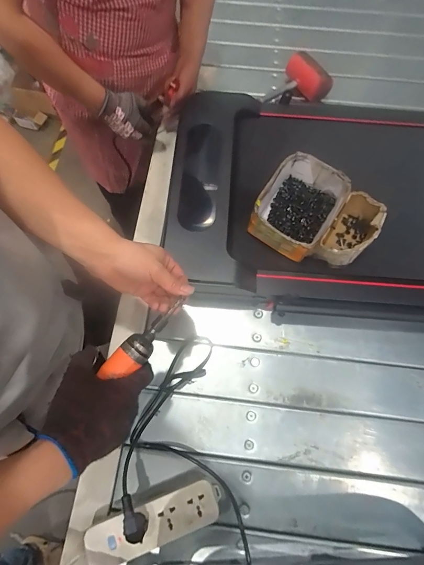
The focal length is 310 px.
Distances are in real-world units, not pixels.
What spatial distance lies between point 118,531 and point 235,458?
8.68 inches

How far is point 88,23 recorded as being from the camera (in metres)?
0.621

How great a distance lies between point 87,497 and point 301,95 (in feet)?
3.533

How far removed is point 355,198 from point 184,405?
0.523m

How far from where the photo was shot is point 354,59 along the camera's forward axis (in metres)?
0.970

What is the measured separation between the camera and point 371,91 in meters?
0.967

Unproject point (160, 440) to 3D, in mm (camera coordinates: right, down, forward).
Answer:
(-95, 293, 578)

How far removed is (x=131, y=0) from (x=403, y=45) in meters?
0.929

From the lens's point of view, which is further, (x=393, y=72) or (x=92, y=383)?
(x=393, y=72)

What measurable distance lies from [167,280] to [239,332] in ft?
0.897

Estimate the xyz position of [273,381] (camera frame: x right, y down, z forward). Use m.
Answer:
(0.121, 0.194, 0.614)

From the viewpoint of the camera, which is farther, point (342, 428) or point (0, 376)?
point (342, 428)

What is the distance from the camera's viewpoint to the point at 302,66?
33.37 inches

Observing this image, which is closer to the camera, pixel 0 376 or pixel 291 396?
pixel 0 376

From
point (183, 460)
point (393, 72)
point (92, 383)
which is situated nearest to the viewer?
point (92, 383)

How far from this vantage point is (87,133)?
0.839 meters

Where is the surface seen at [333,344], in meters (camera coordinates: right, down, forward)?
(0.250, 0.128, 0.644)

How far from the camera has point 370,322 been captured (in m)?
0.600

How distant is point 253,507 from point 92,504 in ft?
0.915

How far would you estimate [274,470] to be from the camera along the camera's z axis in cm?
56.5

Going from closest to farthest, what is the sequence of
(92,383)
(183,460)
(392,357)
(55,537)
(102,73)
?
1. (92,383)
2. (183,460)
3. (392,357)
4. (102,73)
5. (55,537)

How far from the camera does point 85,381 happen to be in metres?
0.378

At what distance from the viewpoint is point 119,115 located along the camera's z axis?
0.692 meters
